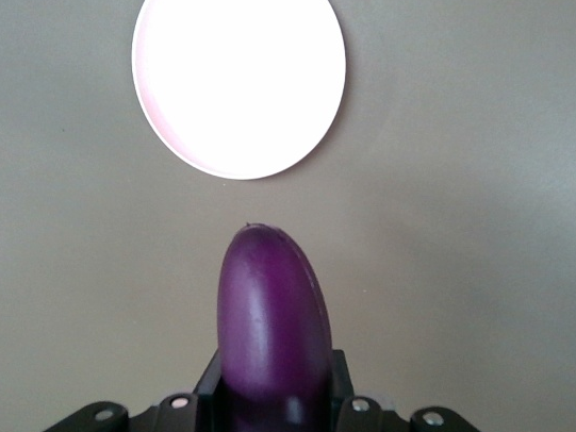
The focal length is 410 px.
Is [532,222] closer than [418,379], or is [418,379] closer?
[532,222]

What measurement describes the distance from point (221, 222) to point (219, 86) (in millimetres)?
138

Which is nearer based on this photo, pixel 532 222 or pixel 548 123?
pixel 548 123

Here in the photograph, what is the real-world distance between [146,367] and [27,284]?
17.8cm

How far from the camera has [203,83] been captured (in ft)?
1.310

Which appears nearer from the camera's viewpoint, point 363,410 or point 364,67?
point 363,410

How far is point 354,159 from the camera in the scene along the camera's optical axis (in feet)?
1.314

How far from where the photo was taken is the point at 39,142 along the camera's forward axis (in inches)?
18.07

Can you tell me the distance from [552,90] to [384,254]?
21.0 centimetres

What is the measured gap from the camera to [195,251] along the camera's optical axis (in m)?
0.460

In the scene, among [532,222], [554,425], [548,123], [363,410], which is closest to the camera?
[363,410]

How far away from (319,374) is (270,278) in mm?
35

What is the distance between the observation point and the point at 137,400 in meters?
0.535

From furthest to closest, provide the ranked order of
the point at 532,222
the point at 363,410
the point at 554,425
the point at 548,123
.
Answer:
the point at 554,425 → the point at 532,222 → the point at 548,123 → the point at 363,410

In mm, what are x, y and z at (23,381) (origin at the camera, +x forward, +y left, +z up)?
(562, 357, -224)

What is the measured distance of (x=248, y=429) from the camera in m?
0.125

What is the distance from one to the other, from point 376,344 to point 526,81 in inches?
11.76

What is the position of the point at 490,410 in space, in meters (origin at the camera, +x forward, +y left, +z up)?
(0.445, -0.228, -0.219)

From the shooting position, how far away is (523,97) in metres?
0.358

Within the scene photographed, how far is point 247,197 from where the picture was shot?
16.97 inches

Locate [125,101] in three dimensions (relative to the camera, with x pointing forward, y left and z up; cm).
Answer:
(42.9, 16.5, 11.6)

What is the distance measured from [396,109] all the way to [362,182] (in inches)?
2.97

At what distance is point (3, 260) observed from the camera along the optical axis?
0.512 meters
